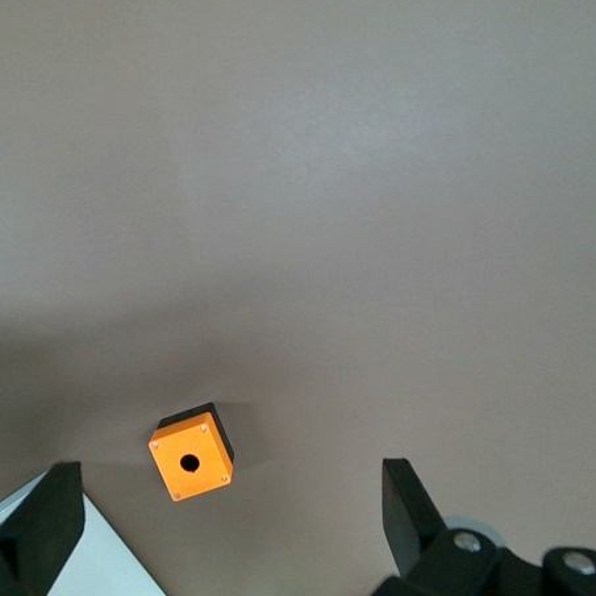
I need the approach-axis distance from the fingertips to the orange box at column 191, row 450. A rough figure will do.
The orange box at column 191, row 450: 15 inches.
How far left/right must the TCP travel to sit in line with the orange box at column 191, row 450? A rough figure will do.
Roughly 3 inches left for the orange box at column 191, row 450.
